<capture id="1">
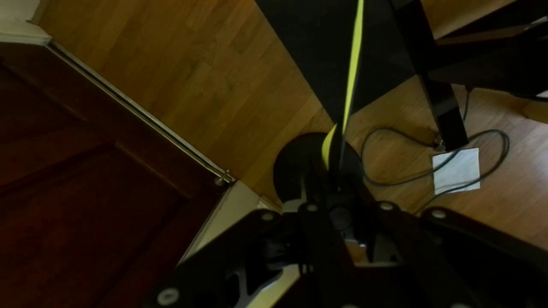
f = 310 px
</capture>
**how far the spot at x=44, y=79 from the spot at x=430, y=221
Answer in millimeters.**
~1240 mm

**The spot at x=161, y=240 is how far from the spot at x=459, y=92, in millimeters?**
They're about 1072 mm apart.

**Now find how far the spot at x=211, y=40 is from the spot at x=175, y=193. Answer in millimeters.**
It's about 553 mm.

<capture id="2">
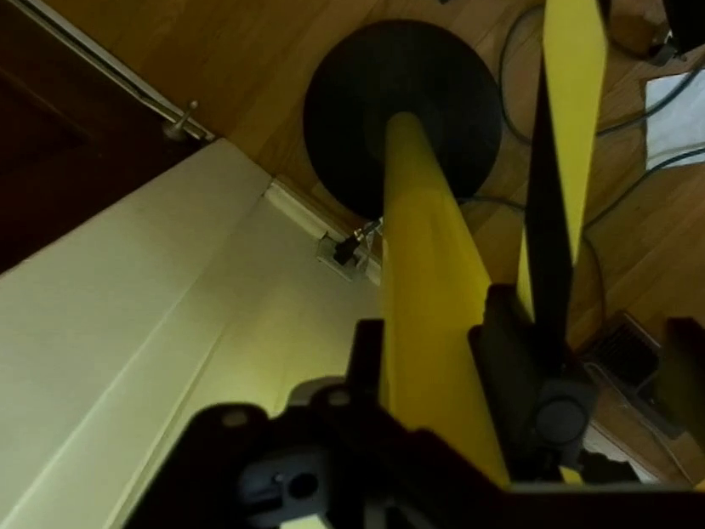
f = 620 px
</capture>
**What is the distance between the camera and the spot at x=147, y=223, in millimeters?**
It's roughly 754 mm from the lens.

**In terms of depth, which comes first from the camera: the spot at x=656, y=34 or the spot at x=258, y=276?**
Should be the spot at x=258, y=276.

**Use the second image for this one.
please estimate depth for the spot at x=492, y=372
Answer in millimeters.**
It's roughly 176 mm from the lens.

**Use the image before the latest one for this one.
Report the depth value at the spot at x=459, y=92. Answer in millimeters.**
1097 mm or so.

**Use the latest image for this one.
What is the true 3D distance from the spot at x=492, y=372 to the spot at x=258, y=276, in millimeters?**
684 mm or so.

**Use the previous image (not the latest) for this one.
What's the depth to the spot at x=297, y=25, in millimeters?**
It's 1090 mm away.

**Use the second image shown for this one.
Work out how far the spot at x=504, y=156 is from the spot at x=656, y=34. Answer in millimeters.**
Looks like 324 mm.

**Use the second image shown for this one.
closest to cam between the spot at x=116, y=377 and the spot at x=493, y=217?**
The nearer one is the spot at x=116, y=377.

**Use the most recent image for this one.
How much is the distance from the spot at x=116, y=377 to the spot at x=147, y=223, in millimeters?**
Just about 274 mm.

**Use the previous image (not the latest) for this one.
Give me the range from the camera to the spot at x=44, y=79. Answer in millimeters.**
1017 mm or so.

